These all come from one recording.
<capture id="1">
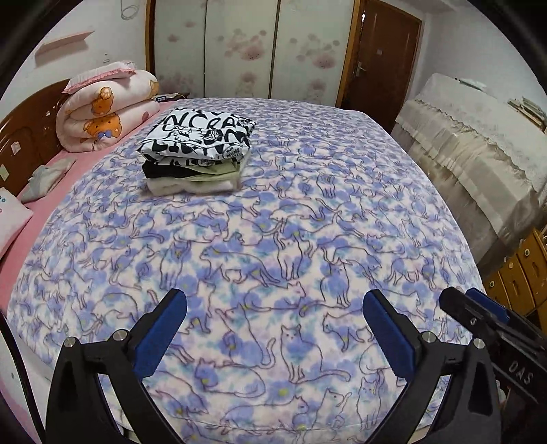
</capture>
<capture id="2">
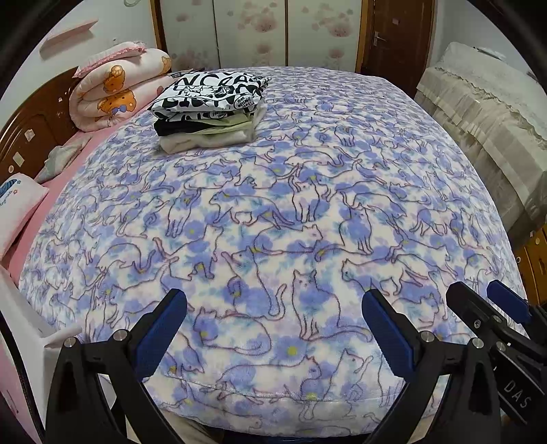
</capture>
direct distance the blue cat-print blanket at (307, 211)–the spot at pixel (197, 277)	21.8 cm.
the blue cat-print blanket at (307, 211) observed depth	37.3 cm.
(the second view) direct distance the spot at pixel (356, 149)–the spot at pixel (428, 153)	27.4 cm.
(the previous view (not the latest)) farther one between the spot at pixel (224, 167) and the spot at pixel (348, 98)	The spot at pixel (348, 98).
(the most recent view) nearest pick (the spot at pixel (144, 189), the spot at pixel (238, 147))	The spot at pixel (144, 189).
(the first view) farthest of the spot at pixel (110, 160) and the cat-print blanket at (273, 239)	The spot at pixel (110, 160).
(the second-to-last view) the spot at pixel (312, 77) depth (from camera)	163.8 cm.
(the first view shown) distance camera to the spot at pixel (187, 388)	24.2 cm.
